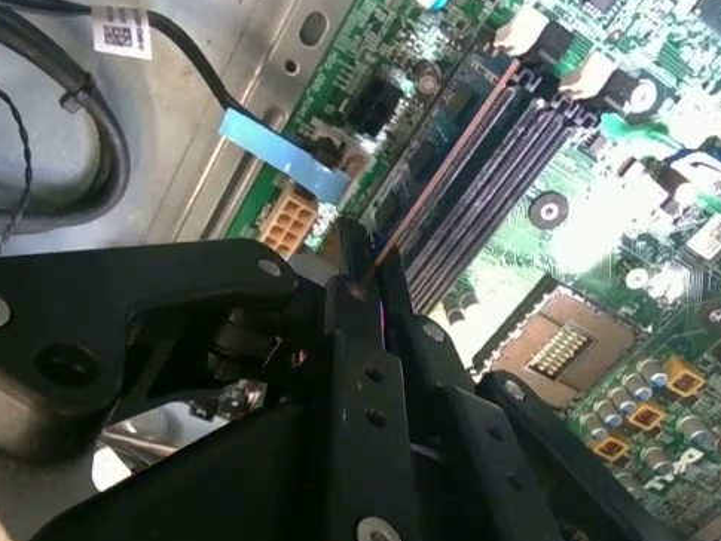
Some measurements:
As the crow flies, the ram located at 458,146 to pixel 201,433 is 15 cm.
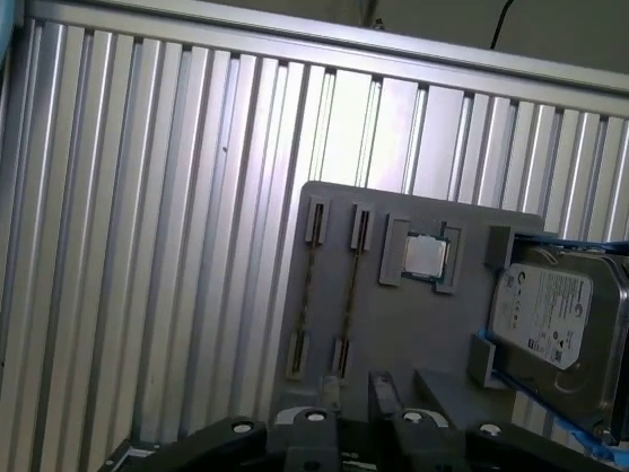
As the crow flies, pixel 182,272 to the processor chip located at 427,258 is 20 cm.
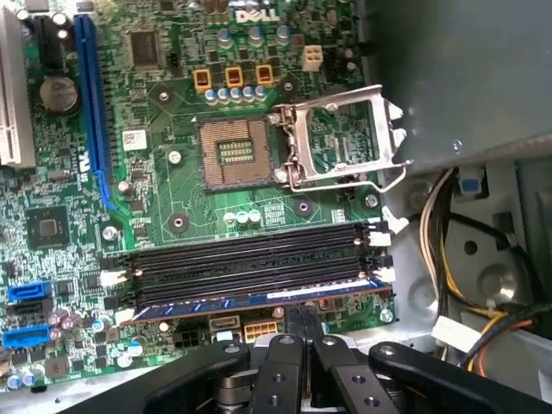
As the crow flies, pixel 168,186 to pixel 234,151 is 4 cm.
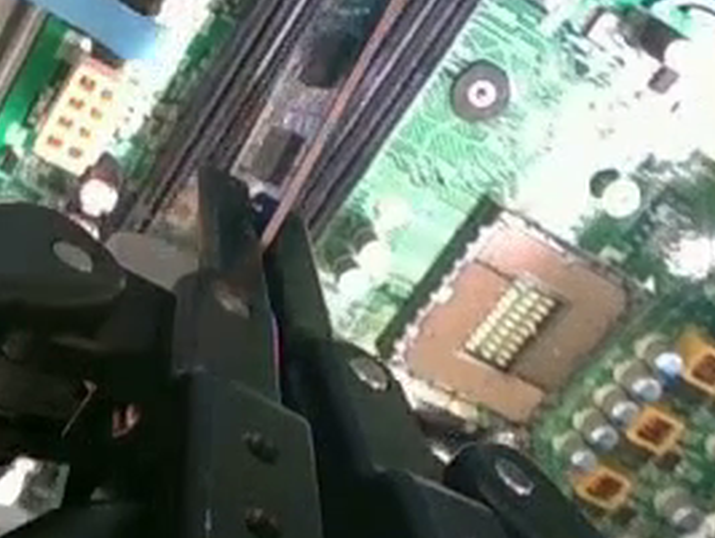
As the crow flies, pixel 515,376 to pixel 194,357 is 14 cm.
